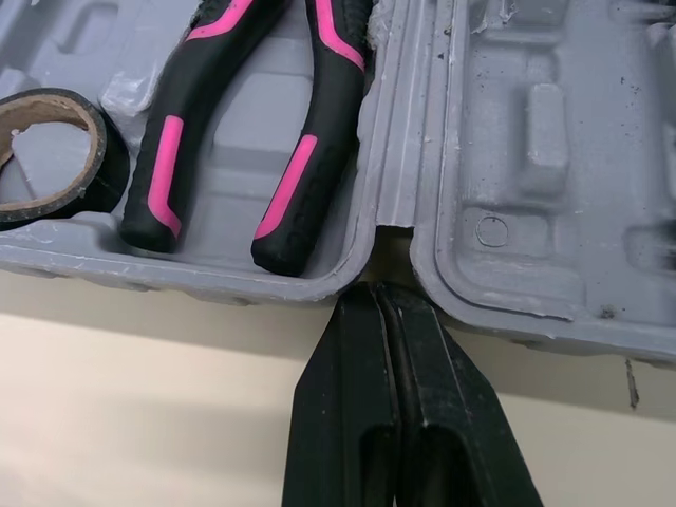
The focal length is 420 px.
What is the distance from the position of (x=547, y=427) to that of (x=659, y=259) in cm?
4.7

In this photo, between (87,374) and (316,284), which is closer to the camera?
(316,284)

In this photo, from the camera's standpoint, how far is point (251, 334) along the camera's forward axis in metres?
0.10

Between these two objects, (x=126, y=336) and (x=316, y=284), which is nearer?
(x=316, y=284)

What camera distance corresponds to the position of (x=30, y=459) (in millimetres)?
96

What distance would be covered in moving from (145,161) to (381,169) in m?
0.06

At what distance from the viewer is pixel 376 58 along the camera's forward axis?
0.349ft

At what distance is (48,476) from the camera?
0.310 feet

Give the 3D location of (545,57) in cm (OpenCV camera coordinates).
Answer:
(5.9, -5.7, 11.9)

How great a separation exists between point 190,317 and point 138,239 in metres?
0.02

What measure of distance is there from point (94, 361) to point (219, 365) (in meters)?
0.03

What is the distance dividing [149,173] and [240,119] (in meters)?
0.03

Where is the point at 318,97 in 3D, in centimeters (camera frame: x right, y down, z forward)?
(-0.5, -3.8, 10.1)

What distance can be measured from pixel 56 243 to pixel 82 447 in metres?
0.05

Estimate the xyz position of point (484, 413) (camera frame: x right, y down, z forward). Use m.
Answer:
(0.021, 0.023, 0.060)

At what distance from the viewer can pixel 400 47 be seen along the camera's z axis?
102 millimetres

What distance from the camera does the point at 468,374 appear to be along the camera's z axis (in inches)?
2.68

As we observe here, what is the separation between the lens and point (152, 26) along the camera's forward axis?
0.12 m

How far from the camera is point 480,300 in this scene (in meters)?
0.08

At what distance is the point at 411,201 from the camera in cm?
8.7
